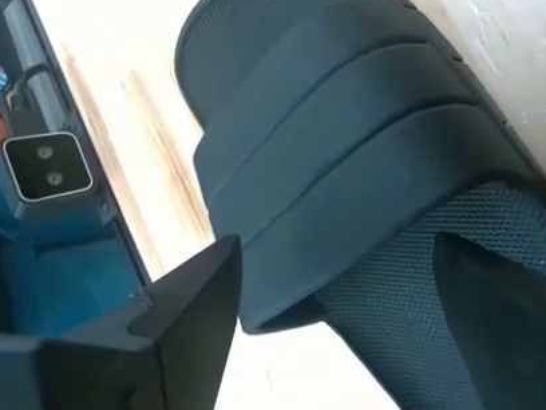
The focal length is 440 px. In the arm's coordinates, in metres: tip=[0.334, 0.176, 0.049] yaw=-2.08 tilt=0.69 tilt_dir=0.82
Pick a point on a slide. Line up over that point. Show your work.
Slide: pixel (390, 211)
Going straight down, the gripper lands at: (351, 243)
Offset right in the image ≈ 0.009 m
Offset up in the image ≈ 0.010 m
Image right, in the arm's axes = (cos(yaw), sin(yaw)) = (cos(-2.08), sin(-2.08)) = (-0.487, -0.873)
Image up, in the arm's axes = (-sin(yaw), cos(yaw)) = (0.873, -0.487)
Move = offset right × image right + offset up × image up = 0.009 × (-0.487, -0.873) + 0.010 × (0.873, -0.487) = (0.004, -0.013) m
Target = tip + move = (0.334, 0.176) + (0.004, -0.013) = (0.338, 0.163) m
Length of the move = √(0.004² + (-0.013)²) = 0.014 m
Lined up to begin with (within 0.02 m)? 0.014 < 0.02, so yes
